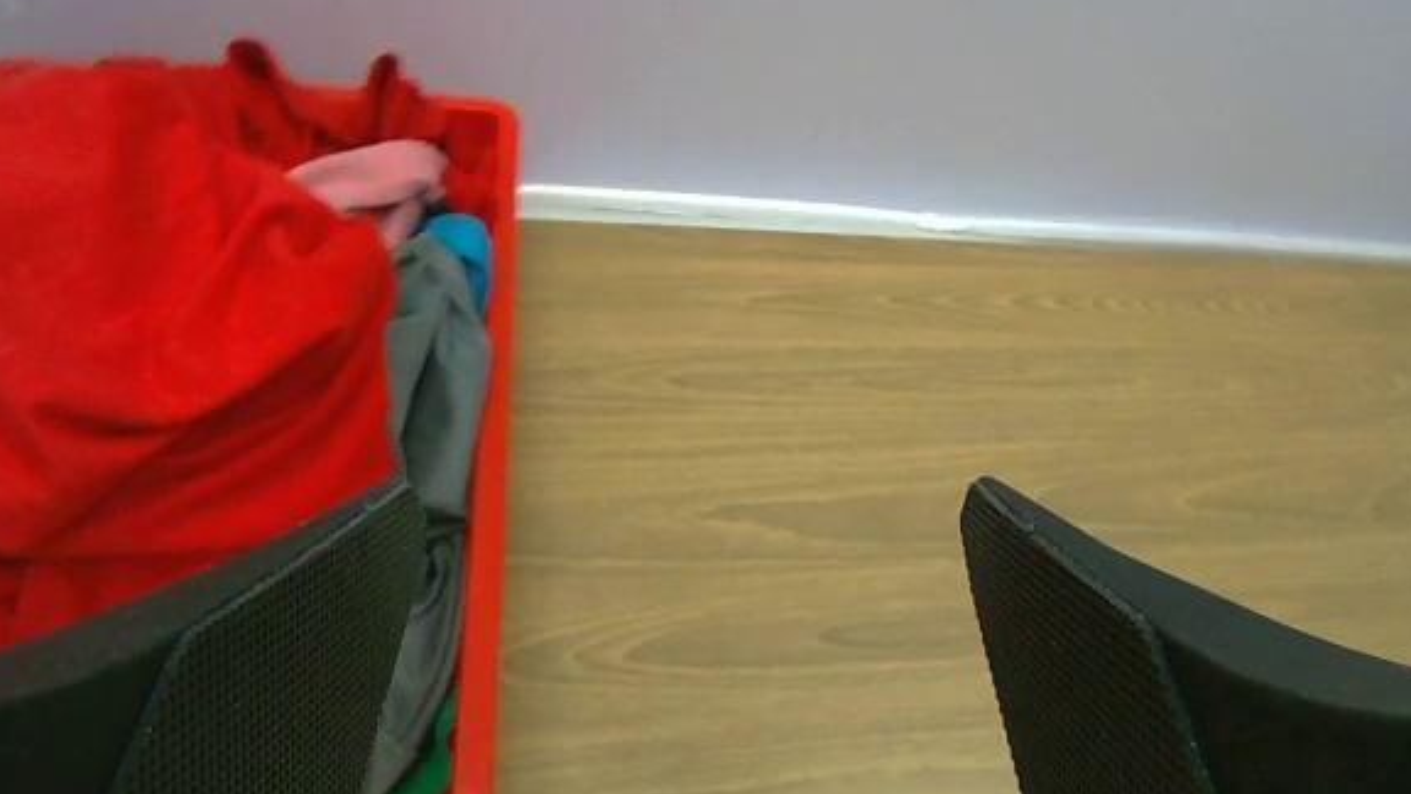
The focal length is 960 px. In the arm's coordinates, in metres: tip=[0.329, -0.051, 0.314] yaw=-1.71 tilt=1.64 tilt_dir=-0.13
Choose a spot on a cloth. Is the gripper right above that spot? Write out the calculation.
Cloth: pixel (162, 319)
Spot straight below the gripper: below the picture
Offset right in the picture ≈ -0.149 m
Offset up in the picture ≈ 0.127 m
Picture right, in the arm's axes = (cos(yaw), sin(yaw)) = (cos(-1.71), sin(-1.71)) = (-0.139, -0.990)
Picture up, in the arm's axes = (-sin(yaw), cos(yaw)) = (0.990, -0.139)
Move = offset right × picture right + offset up × picture up = -0.149 × (-0.139, -0.990) + 0.127 × (0.990, -0.139) = (0.146, 0.130) m
Target = tip + move = (0.329, -0.051) + (0.146, 0.130) = (0.475, 0.079) m
Distance to move = √(0.146² + 0.130²) = 0.195 m
Lined up (within 0.02 m)? 0.195 ≥ 0.02, so no
